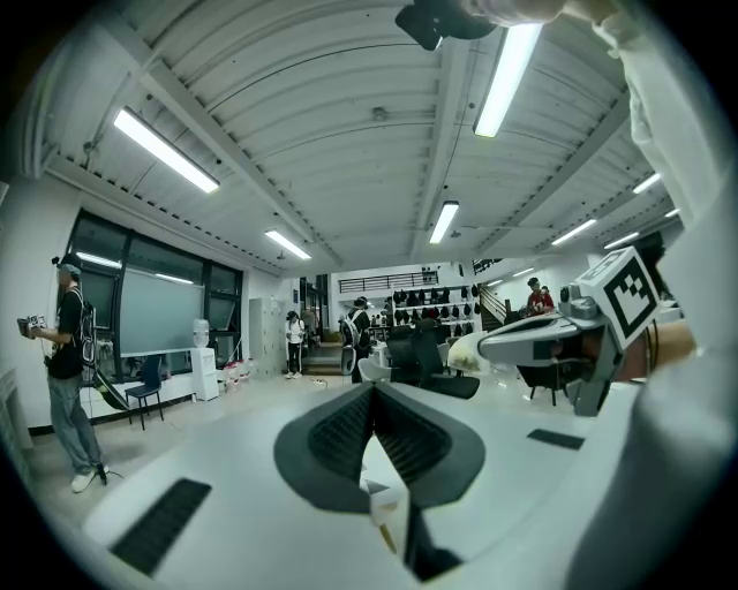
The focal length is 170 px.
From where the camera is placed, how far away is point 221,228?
7.897 feet

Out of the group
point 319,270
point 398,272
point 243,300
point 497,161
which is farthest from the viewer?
point 398,272

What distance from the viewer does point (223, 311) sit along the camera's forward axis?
3.179 m

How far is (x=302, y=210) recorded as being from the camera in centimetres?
236.6

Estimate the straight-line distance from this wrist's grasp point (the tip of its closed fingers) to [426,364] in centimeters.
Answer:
182.0

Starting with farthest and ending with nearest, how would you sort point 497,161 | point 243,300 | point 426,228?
point 243,300
point 426,228
point 497,161

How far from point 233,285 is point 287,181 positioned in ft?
10.094

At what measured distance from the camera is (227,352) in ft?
10.585

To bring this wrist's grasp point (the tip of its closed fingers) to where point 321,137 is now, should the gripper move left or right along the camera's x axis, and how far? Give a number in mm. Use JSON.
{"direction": "left", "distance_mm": 452}

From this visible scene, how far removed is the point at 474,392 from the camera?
138.8 cm

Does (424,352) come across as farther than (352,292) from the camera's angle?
No

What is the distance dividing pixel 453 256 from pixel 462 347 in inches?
182.86

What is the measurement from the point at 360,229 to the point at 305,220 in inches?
40.01

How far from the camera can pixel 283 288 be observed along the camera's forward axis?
16.488 feet

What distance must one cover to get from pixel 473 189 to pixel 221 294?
4993 millimetres

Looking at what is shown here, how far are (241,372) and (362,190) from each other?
3.873m

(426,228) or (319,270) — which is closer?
(426,228)

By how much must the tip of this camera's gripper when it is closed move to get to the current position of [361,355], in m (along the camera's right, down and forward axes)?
(-0.116, 0.854, 2.432)

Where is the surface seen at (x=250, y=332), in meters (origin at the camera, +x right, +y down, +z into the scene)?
(-2.637, 0.829, 3.422)

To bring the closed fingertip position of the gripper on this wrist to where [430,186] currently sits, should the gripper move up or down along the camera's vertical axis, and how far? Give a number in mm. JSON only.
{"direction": "up", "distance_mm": 1352}

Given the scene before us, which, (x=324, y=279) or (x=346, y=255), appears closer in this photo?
(x=346, y=255)

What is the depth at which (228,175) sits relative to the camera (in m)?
1.434

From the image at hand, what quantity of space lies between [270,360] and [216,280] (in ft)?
7.014

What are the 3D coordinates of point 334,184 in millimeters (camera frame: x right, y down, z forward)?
(-421, -1388, 1943)

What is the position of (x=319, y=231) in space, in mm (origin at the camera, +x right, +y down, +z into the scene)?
(-896, -1191, 3032)

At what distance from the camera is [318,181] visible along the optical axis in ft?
6.054

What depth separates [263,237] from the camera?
9.790 feet
